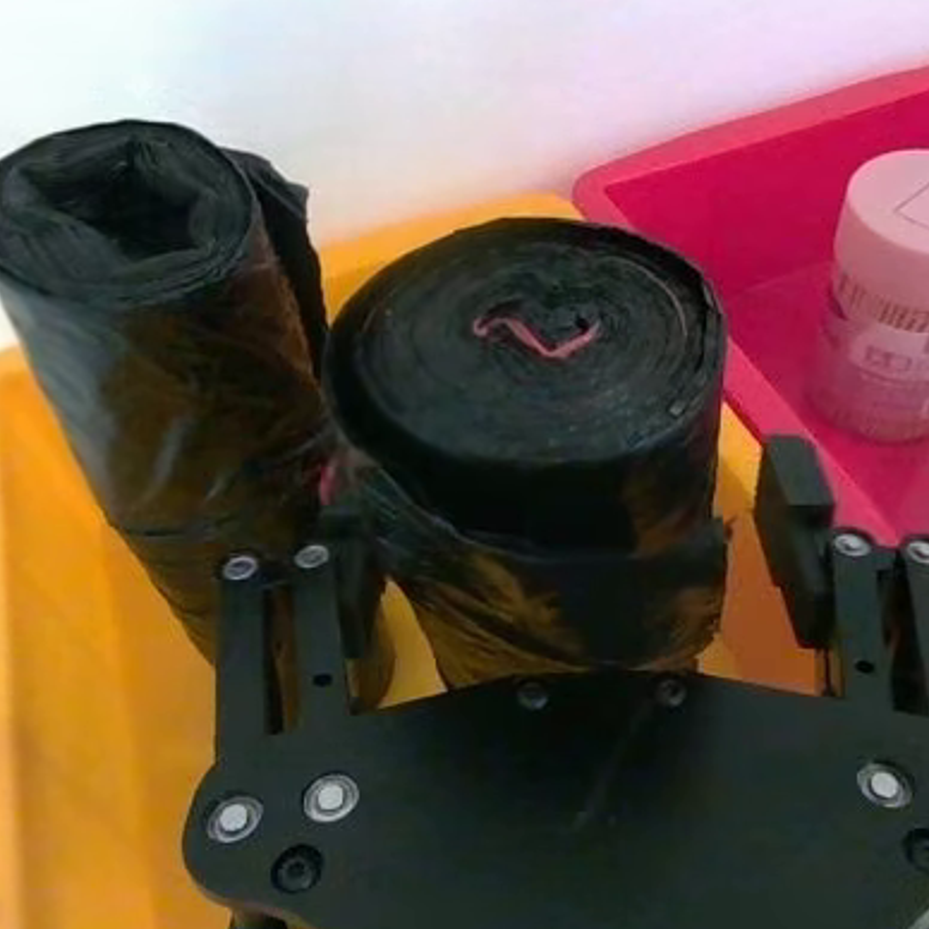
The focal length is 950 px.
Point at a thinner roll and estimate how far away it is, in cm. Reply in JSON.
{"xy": [144, 293], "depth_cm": 12.9}
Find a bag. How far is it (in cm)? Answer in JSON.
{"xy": [527, 334], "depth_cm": 11.2}
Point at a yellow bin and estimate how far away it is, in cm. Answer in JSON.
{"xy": [27, 606], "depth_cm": 21.5}
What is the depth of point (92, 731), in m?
0.225
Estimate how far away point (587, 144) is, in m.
0.308
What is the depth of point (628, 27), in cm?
28.9
